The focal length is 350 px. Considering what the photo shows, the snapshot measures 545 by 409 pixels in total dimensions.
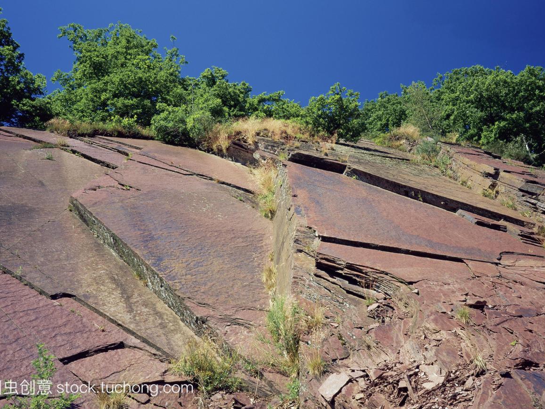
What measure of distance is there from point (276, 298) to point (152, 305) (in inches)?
56.8

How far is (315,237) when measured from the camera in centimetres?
422

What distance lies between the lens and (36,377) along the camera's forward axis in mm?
2516

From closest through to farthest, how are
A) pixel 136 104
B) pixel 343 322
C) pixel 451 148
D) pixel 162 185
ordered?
1. pixel 343 322
2. pixel 162 185
3. pixel 451 148
4. pixel 136 104

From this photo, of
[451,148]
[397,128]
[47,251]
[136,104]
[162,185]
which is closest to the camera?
[47,251]

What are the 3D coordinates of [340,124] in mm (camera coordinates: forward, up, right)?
(11022, 2549, 2189)

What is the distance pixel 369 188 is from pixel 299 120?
17.8 feet

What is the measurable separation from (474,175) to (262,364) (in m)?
7.68

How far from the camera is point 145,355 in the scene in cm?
324

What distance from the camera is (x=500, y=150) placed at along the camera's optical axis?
1516cm

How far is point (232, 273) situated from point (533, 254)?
395 centimetres

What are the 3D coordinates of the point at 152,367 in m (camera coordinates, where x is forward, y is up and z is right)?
(3.09, -1.45, -1.06)

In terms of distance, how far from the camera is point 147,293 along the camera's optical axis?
418 cm

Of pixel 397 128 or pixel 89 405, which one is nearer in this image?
pixel 89 405

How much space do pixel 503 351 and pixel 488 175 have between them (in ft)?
22.4

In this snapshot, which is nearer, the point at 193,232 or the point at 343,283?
the point at 343,283

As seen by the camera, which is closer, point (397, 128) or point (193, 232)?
point (193, 232)

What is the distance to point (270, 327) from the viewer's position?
333 cm

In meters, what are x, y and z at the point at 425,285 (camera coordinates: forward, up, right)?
(3.38, -0.79, 1.51)

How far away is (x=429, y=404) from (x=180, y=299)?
101 inches

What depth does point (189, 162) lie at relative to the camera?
8.64m

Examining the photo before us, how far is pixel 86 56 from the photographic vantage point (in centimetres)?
1680

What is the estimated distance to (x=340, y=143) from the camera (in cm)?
1085
